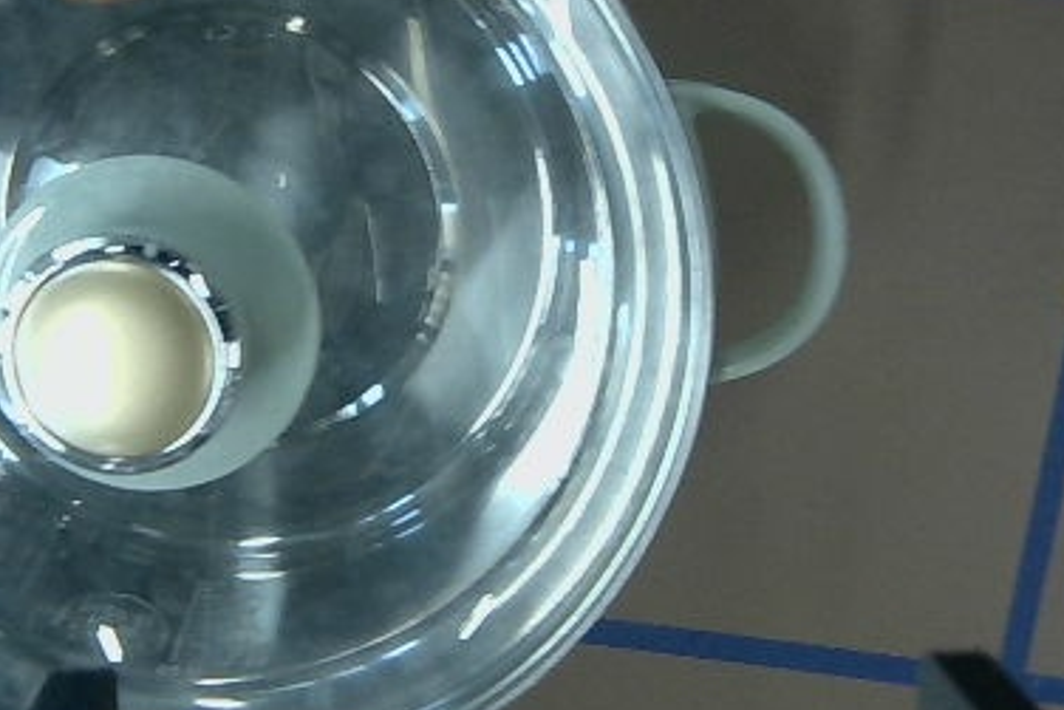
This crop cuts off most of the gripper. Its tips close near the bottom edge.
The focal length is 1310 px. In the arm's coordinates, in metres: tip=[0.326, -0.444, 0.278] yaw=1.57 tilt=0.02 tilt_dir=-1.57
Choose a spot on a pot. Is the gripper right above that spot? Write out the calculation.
Pot: at (168, 210)
Spot straight below the gripper: (475, 373)
Gap right in the picture ≈ -0.062 m
Gap up in the picture ≈ 0.049 m
Picture right, in the arm's axes = (cos(yaw), sin(yaw)) = (cos(1.57), sin(1.57)) = (0.001, 1.000)
Picture up, in the arm's axes = (-sin(yaw), cos(yaw)) = (-1.000, 0.001)
Move = gap right * picture right + gap up * picture up = -0.062 * (0.001, 1.000) + 0.049 * (-1.000, 0.001) = (-0.049, -0.062) m
Goal = tip + move = (0.326, -0.444) + (-0.049, -0.062) = (0.277, -0.506) m
Distance to move = sqrt((-0.049)^2 + (-0.062)^2) = 0.079 m
Lined up (within 0.02 m)? 0.079 >= 0.02, so no
